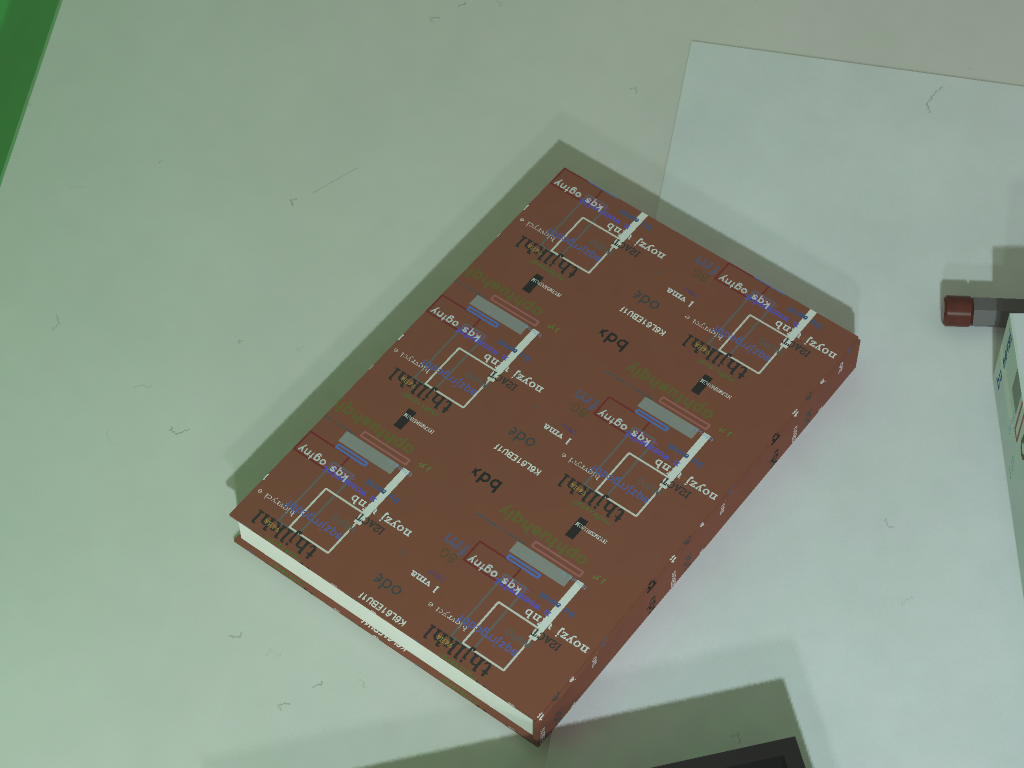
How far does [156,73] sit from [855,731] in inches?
14.07

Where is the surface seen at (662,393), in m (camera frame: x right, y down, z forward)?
(0.049, 0.003, 0.835)

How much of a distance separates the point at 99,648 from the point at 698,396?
0.682ft

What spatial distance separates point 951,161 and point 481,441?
21.2 centimetres

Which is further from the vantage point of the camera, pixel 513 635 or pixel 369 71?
pixel 369 71

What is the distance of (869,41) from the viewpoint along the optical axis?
37.26 inches

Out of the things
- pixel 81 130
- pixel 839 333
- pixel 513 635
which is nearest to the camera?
pixel 513 635

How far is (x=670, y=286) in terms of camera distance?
0.860 meters

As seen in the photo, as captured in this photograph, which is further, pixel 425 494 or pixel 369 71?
pixel 369 71

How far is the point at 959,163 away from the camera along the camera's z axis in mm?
912

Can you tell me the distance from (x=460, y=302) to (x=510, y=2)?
15.5 centimetres

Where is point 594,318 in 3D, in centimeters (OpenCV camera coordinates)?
(2.7, -2.2, 85.3)

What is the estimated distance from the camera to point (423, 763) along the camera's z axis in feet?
2.552

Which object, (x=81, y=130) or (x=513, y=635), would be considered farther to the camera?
(x=81, y=130)

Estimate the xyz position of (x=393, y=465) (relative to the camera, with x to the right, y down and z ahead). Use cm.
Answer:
(-3.8, 2.6, 81.9)

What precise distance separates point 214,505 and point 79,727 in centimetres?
8.8

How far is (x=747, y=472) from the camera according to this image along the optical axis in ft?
2.685

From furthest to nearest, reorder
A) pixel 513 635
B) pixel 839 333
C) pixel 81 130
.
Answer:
pixel 81 130
pixel 839 333
pixel 513 635

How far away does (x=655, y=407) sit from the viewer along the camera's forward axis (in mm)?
832

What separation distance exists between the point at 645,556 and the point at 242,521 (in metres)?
0.127

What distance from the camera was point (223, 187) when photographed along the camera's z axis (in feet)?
2.978

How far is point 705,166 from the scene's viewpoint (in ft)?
2.991

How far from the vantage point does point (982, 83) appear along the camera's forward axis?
0.933 metres
